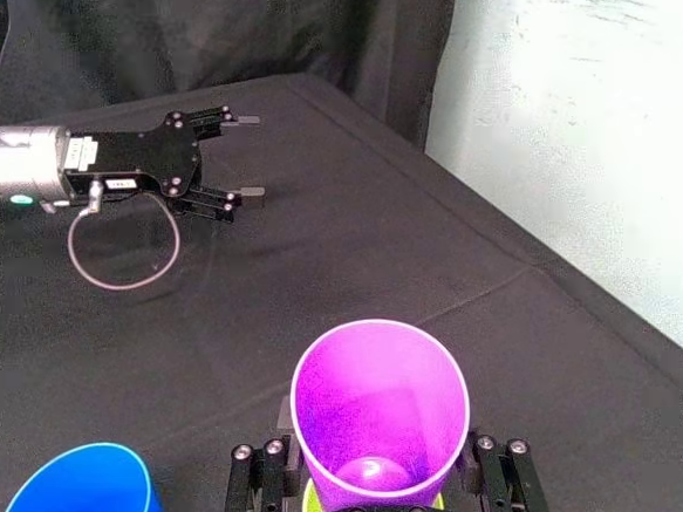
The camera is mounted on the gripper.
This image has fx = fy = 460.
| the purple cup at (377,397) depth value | 18.6 cm |
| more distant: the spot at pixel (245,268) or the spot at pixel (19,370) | the spot at pixel (245,268) |
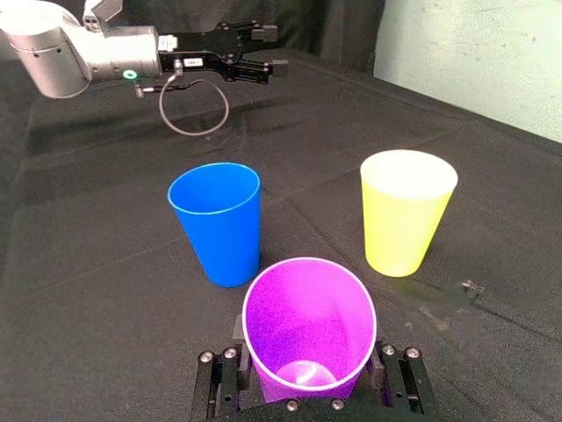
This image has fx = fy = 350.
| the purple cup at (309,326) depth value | 18.9 cm |
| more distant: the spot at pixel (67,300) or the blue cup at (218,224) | the spot at pixel (67,300) |
